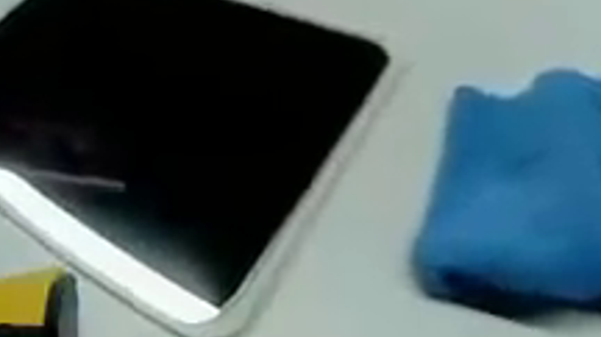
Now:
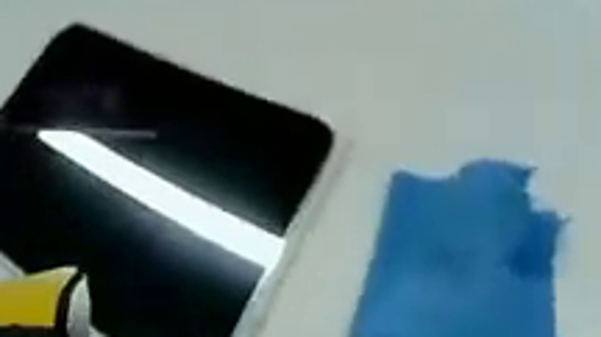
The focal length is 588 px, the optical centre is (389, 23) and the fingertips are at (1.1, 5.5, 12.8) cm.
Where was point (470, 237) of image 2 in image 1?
[552, 145]
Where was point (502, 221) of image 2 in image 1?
[587, 128]
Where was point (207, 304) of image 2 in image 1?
[234, 223]
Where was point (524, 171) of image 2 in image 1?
out of view
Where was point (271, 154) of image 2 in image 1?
[314, 73]
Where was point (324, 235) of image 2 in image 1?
[372, 156]
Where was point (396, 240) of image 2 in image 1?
[464, 153]
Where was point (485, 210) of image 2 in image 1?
[567, 118]
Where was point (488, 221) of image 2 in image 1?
[571, 129]
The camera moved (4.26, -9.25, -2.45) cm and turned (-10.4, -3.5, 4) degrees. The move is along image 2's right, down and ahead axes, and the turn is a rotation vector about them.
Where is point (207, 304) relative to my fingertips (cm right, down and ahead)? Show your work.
Match in image 1: (234, 223)
Lens distortion: too large to triangulate
Depth by eye ~ 24.5 cm
Right of the camera ~ -8.6 cm
Down from the camera ~ 13.3 cm
From the fingertips = (right, down, depth) - fingertips = (-8.6, 13.3, 24.5) - (1.1, 5.5, 12.8) = (-9.7, 7.8, 11.7) cm
Would closing now pinch that exact spot? no
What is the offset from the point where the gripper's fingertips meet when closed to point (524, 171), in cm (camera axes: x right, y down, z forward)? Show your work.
Match in image 1: out of view, so can't triangulate
Depth by eye ~ 26.0 cm
Right of the camera ~ 6.2 cm
Down from the camera ~ 6.8 cm
From the fingertips = (right, down, depth) - fingertips = (6.2, 6.8, 26.0) - (1.1, 5.5, 12.8) = (5.1, 1.3, 13.2) cm
Would closing now pinch that exact spot? no
